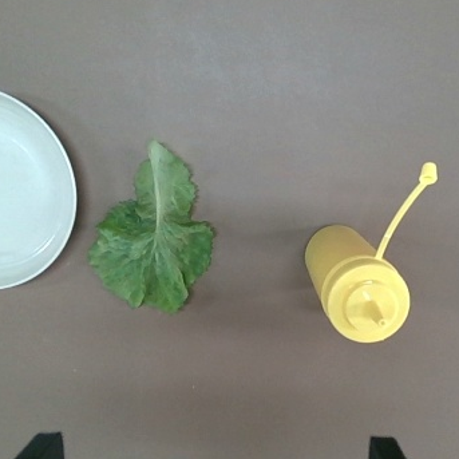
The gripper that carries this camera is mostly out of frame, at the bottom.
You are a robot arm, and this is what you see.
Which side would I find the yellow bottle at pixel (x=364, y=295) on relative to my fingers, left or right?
It's right for the yellow bottle at pixel (x=364, y=295).
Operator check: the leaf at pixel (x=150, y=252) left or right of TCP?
Looks like left.
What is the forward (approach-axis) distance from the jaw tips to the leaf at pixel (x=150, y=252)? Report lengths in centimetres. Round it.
Approximately 36 centimetres.
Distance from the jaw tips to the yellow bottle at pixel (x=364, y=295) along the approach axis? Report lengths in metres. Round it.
0.21 metres in the pointing direction.
